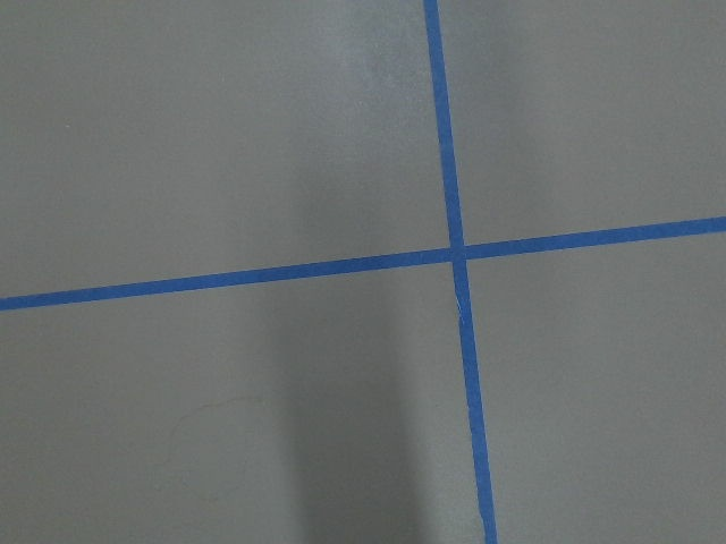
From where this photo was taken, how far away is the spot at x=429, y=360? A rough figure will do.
37 centimeters.
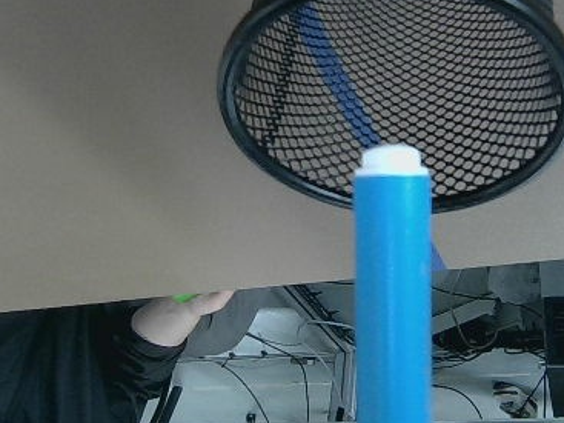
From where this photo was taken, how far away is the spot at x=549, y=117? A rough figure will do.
18 centimeters.
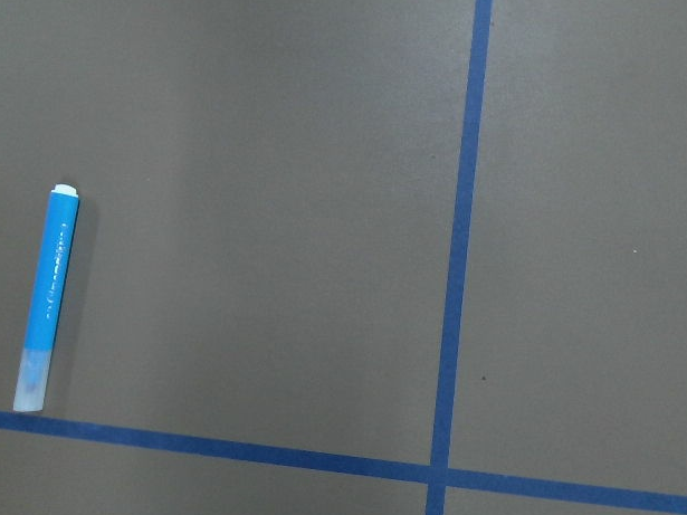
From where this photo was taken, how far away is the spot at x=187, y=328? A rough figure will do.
31 centimeters.
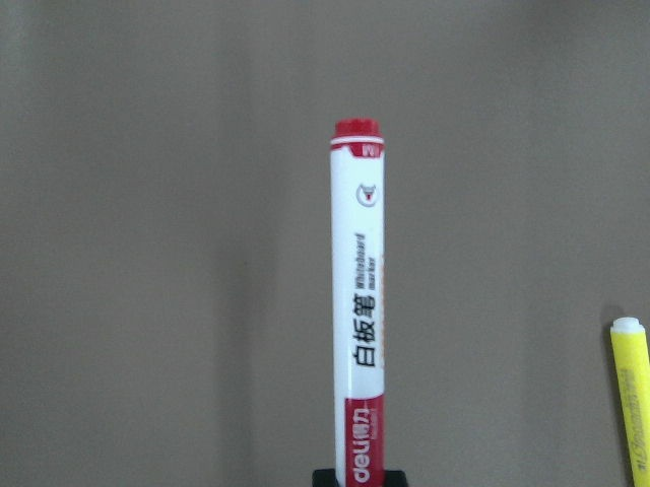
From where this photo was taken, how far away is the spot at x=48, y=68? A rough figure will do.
24 centimeters.
